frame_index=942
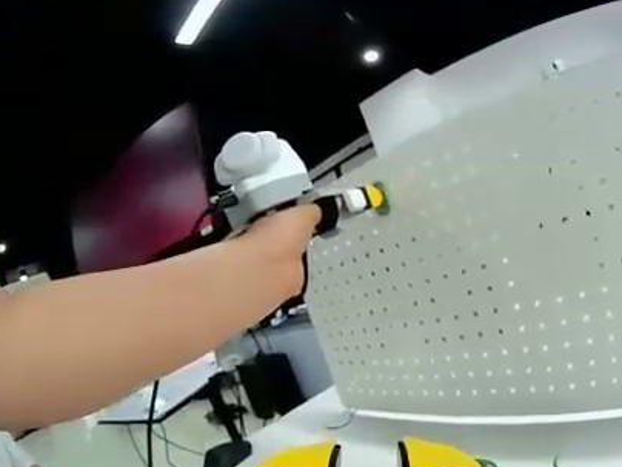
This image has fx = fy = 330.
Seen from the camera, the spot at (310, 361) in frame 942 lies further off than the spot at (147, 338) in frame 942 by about 210 cm.
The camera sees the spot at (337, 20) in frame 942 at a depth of 239 cm.
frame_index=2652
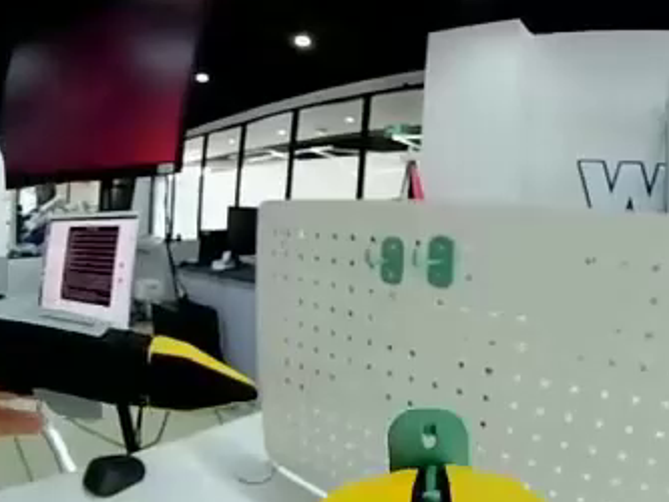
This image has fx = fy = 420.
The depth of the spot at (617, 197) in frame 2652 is 216 cm.
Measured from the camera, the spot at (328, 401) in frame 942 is 61 cm away.
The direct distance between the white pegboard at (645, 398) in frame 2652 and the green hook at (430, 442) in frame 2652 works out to 24 cm.
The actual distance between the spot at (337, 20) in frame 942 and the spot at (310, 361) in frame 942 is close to 280 cm.
